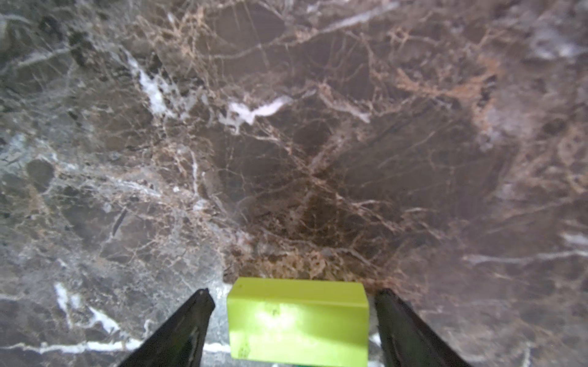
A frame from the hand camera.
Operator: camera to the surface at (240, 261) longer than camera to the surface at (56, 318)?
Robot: no
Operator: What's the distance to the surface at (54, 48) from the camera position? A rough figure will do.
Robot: ~10 centimeters
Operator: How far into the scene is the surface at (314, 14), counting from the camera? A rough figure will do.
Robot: ~8 centimeters
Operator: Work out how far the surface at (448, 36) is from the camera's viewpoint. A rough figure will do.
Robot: ~8 centimeters
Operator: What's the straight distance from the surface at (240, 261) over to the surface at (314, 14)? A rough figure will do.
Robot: ~11 centimeters
